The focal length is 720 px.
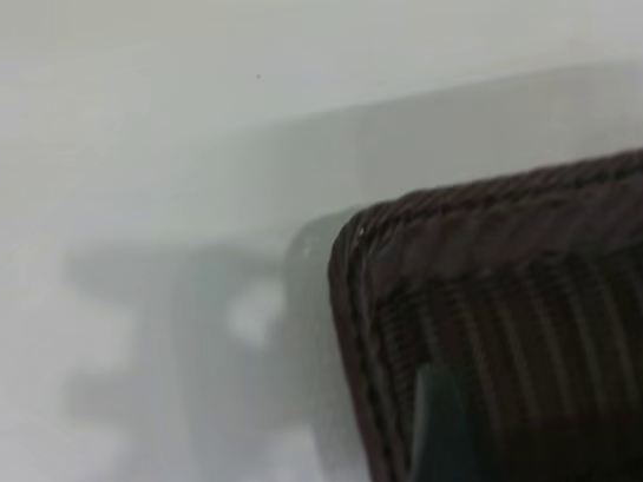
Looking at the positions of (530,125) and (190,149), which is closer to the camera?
(190,149)

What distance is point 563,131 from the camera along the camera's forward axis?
450 millimetres

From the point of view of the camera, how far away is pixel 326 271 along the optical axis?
42.0 centimetres

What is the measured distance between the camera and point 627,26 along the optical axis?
46.5 centimetres

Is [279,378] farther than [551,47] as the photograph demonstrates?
No

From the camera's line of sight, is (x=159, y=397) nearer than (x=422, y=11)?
Yes

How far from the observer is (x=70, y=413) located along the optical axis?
38.6 cm

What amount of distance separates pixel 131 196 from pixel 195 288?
6.3cm

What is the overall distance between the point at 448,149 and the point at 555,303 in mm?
109

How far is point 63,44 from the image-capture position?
1.323 feet

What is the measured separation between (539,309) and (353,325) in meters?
0.153

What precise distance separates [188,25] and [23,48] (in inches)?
3.58

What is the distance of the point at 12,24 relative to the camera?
0.399 m

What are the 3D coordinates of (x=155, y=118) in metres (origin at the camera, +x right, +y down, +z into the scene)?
(-0.094, -0.070, 0.410)

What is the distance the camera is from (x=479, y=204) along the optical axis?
0.310 meters

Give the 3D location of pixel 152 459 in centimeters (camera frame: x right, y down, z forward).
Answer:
(-9.1, 11.9, 39.1)

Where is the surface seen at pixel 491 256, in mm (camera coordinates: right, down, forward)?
(91, 8, 388)

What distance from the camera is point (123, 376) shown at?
393 millimetres

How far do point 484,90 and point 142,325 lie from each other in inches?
9.68

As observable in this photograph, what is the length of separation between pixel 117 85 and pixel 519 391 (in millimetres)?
285

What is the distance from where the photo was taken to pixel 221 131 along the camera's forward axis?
41.6 centimetres
